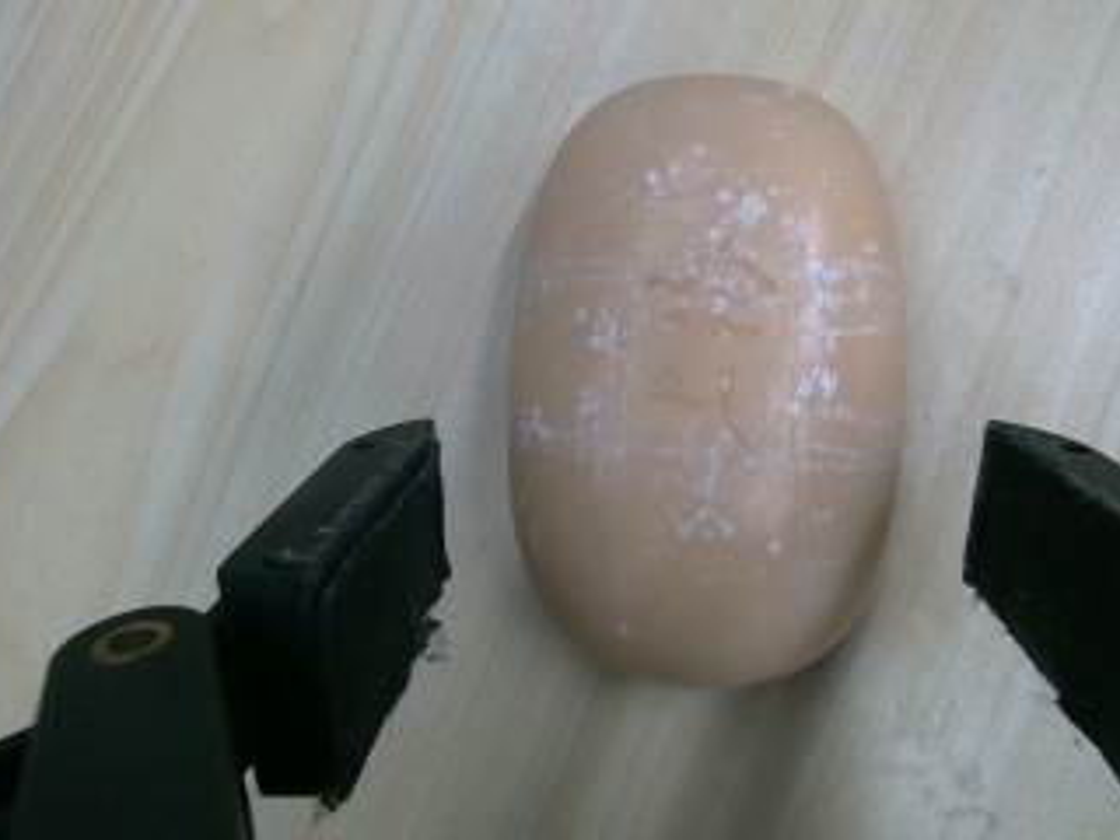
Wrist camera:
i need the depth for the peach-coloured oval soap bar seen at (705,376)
I'd say 10.3 centimeters.
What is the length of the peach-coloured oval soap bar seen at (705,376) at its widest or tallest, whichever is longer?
Maybe 8.8 centimeters.
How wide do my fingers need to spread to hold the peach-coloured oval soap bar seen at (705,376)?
I'd estimate 5.6 centimeters.
